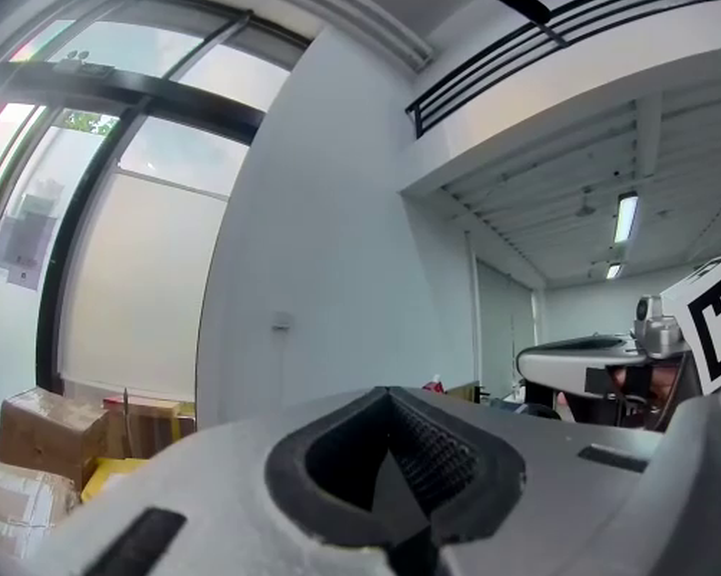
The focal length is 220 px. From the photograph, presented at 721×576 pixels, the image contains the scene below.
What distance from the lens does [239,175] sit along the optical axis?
99.1 cm

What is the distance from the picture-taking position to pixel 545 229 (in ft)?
7.478

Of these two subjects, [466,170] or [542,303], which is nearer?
[466,170]

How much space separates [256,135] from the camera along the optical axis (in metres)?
1.058

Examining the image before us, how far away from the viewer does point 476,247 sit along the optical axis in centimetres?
256.2

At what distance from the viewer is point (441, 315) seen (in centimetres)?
179.9

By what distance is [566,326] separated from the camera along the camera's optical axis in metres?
3.790

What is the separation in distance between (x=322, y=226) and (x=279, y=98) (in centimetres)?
100.0

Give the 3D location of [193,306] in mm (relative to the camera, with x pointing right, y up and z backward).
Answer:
(-918, -107, -1043)

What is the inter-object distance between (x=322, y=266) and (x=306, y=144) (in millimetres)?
833

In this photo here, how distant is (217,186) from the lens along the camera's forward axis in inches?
48.07

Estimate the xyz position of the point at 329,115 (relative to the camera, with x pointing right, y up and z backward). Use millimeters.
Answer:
(-267, 1326, -1394)

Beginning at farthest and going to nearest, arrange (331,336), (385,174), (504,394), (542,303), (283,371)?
(542,303) > (504,394) > (385,174) > (331,336) > (283,371)

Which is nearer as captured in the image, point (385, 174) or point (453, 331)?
point (385, 174)

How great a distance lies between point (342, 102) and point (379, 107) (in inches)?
20.76

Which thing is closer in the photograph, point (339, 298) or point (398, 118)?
point (339, 298)

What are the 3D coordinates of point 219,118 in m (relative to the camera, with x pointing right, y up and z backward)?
(-1.051, 1.197, -1.168)

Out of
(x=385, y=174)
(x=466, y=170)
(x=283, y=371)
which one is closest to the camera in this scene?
(x=283, y=371)

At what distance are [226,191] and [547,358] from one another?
5.501ft

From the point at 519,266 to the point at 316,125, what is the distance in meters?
4.036

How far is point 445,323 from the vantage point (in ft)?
5.956

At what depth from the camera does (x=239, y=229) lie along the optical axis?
3.211 feet

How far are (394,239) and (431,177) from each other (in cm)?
58.9
